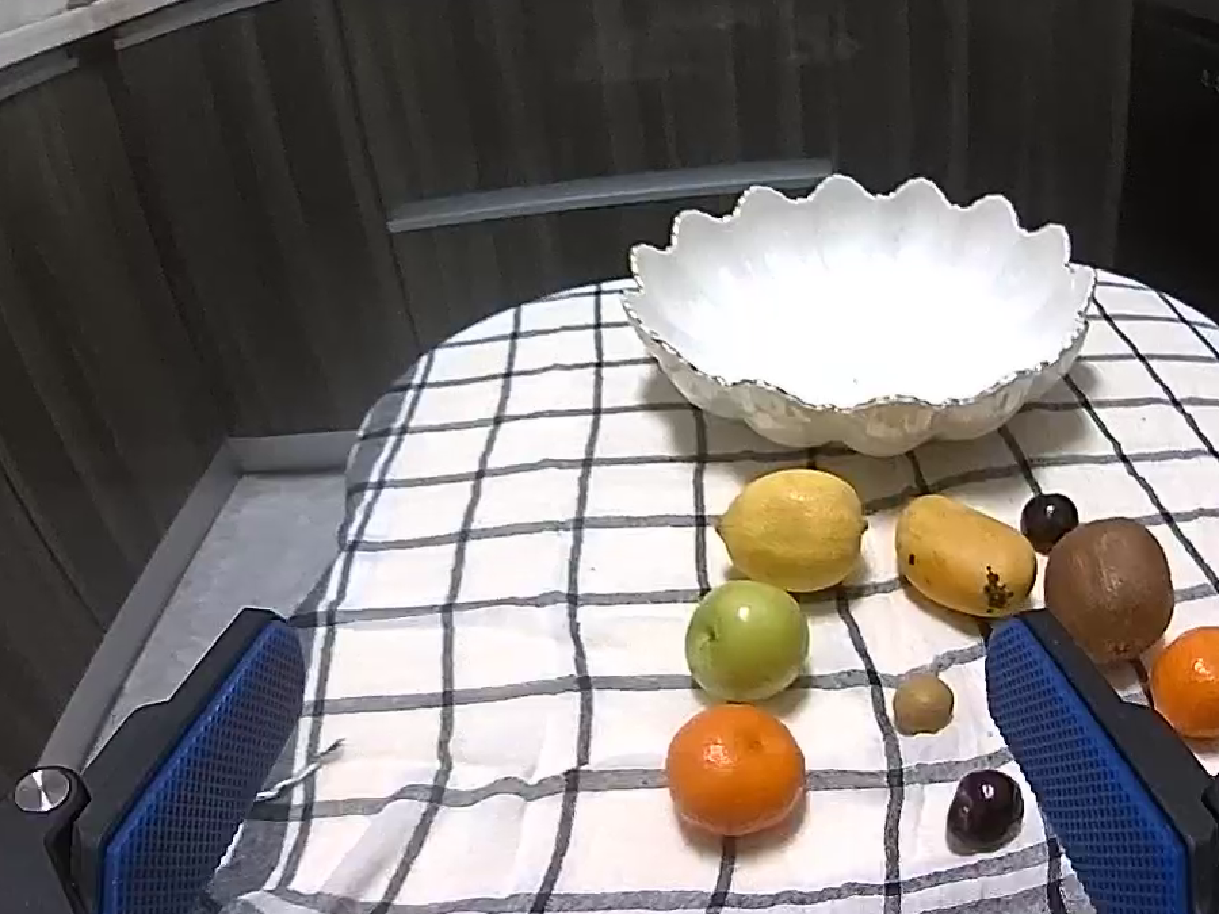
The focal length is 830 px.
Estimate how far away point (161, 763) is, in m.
0.071
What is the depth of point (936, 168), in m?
1.006
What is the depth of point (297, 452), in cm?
127.0
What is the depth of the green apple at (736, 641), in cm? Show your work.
Actual size ≈ 4.7 cm
Edge pixels: (686, 641), (809, 641)
Size in the image = 809 - 686 = 123 px
Distance = focal length · actual size / size in the image = 830 · 4.7 / 123 = 31.7 cm
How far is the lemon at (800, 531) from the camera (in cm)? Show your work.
Actual size ≈ 6.4 cm
Edge pixels: (717, 531), (864, 531)
Size in the image = 864 - 717 = 147 px
Distance = focal length · actual size / size in the image = 830 · 6.4 / 147 = 36.1 cm
